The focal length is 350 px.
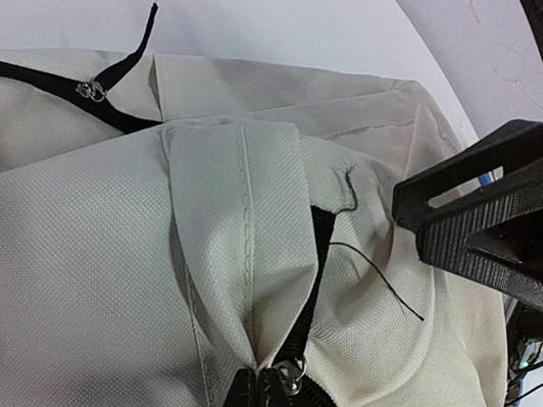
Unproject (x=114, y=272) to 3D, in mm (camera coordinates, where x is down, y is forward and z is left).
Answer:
(23, 104, 51)

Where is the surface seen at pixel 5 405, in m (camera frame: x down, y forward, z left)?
(0.068, 0.078, 0.088)

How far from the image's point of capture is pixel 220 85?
0.215 m

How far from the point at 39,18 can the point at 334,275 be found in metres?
0.305

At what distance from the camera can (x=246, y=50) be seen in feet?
1.061

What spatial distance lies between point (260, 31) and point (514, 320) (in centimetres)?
55.3

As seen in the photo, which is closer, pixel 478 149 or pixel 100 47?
pixel 478 149

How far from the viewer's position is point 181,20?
295 millimetres

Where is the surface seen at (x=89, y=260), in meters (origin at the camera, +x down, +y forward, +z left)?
(0.019, 0.101, 0.059)

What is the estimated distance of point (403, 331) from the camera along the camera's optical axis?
5.07 inches

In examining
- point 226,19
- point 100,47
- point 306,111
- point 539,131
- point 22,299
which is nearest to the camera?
point 22,299

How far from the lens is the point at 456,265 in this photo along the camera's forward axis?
9.9 cm

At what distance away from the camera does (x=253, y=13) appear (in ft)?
1.133

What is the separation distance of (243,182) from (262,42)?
0.270 meters

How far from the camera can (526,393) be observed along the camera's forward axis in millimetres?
438

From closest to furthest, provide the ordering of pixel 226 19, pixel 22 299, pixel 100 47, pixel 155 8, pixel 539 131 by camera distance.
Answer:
pixel 22 299 < pixel 539 131 < pixel 100 47 < pixel 155 8 < pixel 226 19

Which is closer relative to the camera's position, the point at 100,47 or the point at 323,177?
the point at 323,177

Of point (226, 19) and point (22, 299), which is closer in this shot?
point (22, 299)

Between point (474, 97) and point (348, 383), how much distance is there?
61.0 centimetres

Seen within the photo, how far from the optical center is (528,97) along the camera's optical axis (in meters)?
0.472

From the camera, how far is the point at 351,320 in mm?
121

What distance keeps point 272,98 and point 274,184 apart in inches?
4.53

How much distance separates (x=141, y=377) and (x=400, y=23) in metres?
0.625
